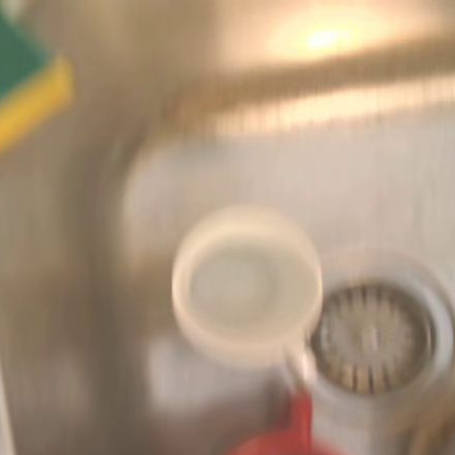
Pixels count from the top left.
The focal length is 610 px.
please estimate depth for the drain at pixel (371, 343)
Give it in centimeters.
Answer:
41.9 centimeters
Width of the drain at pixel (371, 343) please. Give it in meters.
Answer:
0.079 meters
